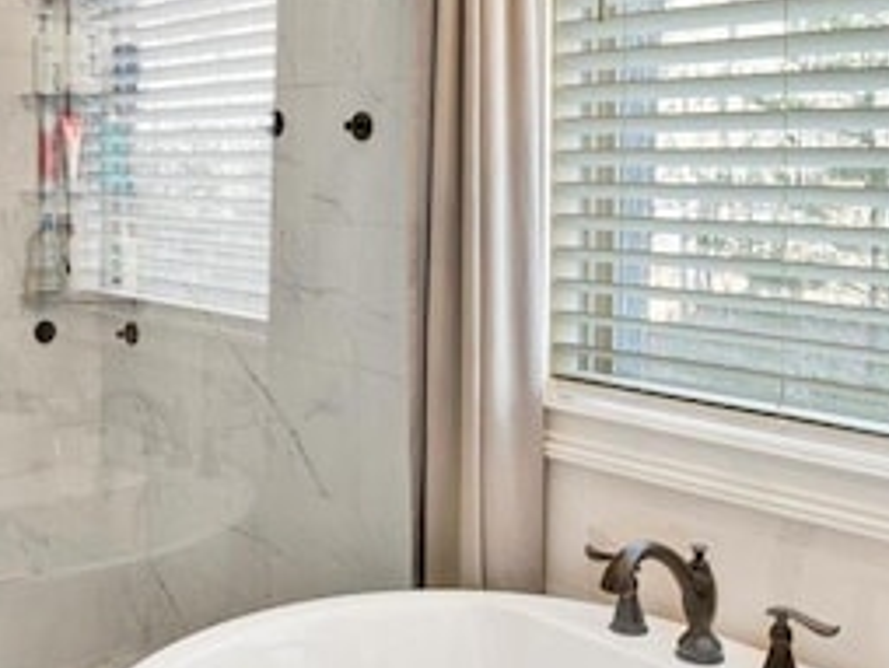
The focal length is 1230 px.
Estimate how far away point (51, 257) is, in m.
2.104
